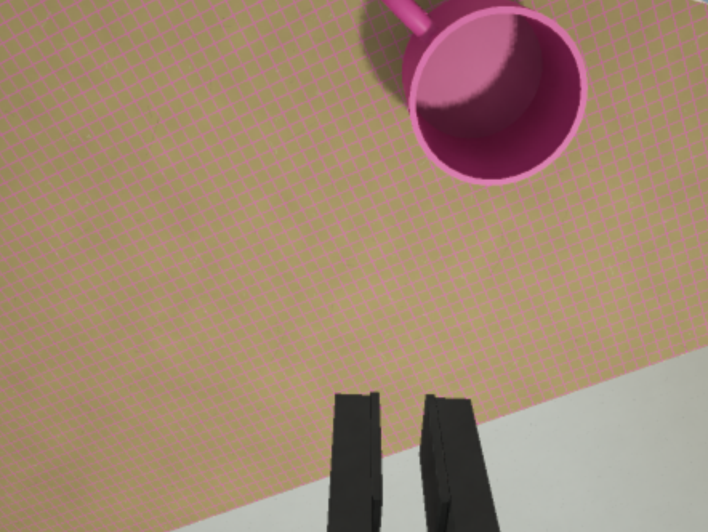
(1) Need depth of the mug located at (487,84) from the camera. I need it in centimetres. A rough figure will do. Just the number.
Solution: 40
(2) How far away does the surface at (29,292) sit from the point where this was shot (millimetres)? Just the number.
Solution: 472
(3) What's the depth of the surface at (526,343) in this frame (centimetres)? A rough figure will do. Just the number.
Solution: 48
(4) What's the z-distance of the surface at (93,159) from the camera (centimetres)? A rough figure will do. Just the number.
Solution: 43
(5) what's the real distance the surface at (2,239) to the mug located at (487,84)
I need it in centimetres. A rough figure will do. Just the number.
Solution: 33
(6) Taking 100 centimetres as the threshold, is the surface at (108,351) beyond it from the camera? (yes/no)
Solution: No.
